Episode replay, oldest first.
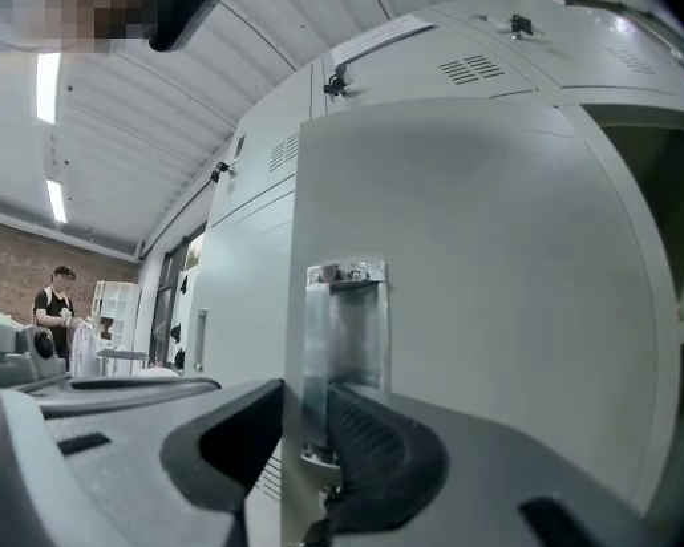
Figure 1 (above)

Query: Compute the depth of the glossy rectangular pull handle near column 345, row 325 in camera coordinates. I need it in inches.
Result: Maybe 4.3 inches.
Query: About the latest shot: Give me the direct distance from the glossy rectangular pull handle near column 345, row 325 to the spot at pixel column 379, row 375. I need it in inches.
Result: About 1.3 inches.
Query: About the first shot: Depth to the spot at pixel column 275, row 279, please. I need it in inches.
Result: Roughly 8.5 inches from the viewpoint.
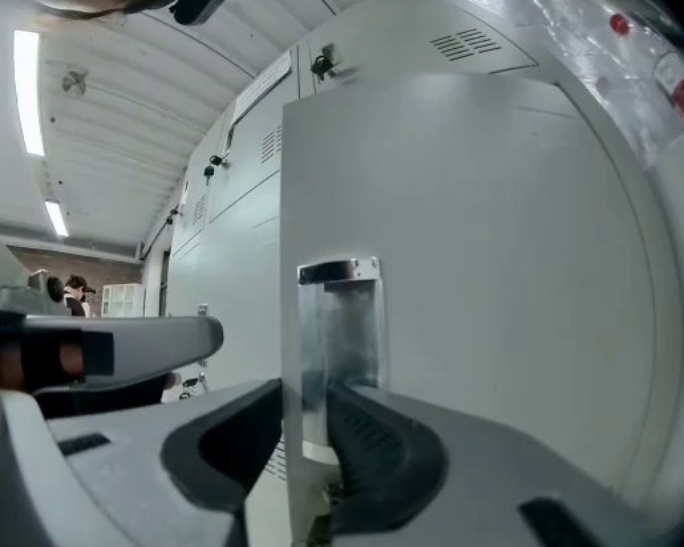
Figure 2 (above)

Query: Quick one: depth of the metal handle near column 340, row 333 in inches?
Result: The depth is 4.4 inches.
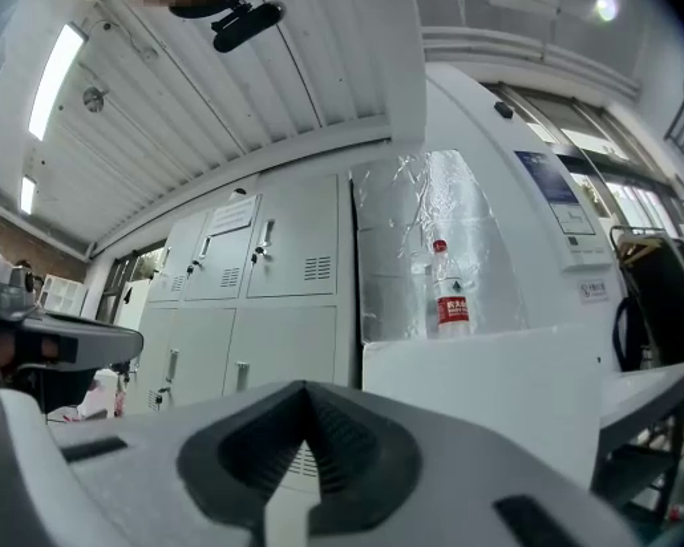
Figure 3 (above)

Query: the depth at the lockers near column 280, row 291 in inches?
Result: Somewhere near 19.5 inches.
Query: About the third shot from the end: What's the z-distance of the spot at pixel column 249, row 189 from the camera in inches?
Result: 12.3 inches or so.
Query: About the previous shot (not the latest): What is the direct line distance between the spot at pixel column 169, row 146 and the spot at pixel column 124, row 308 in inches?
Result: I'd say 123.9 inches.
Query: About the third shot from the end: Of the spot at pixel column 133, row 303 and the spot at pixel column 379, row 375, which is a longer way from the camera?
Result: the spot at pixel column 133, row 303
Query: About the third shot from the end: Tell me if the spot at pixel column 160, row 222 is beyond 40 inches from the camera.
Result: Yes
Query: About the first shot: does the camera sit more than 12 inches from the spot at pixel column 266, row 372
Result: No
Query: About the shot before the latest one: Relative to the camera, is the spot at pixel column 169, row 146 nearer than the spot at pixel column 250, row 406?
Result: No
